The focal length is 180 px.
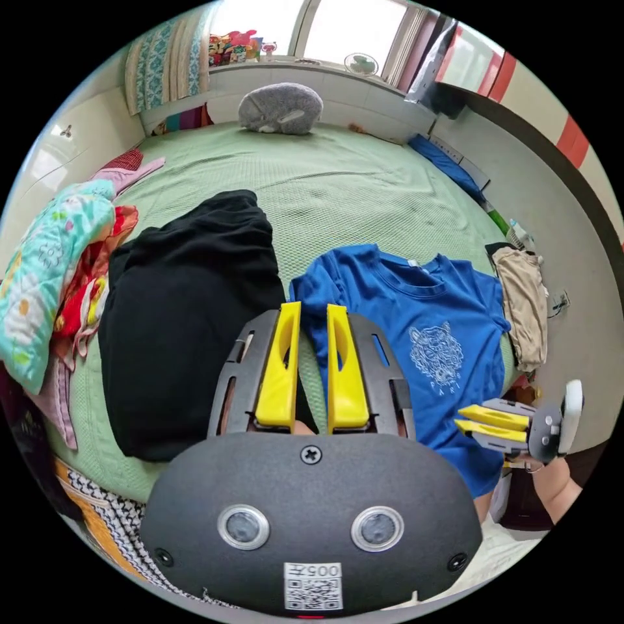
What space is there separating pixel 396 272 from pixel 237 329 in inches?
11.19

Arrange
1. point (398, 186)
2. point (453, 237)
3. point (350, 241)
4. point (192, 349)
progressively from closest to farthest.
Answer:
point (192, 349) → point (350, 241) → point (453, 237) → point (398, 186)

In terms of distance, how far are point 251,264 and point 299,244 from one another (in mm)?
128

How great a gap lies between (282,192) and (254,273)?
27.3 centimetres

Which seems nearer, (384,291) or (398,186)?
(384,291)

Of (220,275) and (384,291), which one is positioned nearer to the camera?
(220,275)

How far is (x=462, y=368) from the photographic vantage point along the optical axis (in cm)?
25.7

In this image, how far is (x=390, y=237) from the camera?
357mm

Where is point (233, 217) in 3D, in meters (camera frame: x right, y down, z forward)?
(-0.108, -0.127, 0.203)

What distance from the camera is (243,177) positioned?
36.2cm

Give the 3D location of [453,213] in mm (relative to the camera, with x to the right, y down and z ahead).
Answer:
(506, -372, 489)

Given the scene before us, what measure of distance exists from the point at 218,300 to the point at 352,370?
164mm

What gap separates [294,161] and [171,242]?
474 mm

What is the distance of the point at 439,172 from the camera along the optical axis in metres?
0.753

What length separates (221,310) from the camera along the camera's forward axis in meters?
0.180

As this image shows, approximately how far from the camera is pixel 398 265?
30.9 centimetres

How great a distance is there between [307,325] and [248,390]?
16.6cm

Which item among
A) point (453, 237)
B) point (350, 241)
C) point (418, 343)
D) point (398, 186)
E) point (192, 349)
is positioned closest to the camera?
point (192, 349)

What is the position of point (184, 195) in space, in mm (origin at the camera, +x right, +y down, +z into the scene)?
(-320, -291, 318)

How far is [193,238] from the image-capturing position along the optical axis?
187 millimetres

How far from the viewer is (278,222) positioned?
0.305 metres

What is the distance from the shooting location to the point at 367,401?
0.068 meters

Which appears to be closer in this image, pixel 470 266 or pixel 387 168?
pixel 470 266
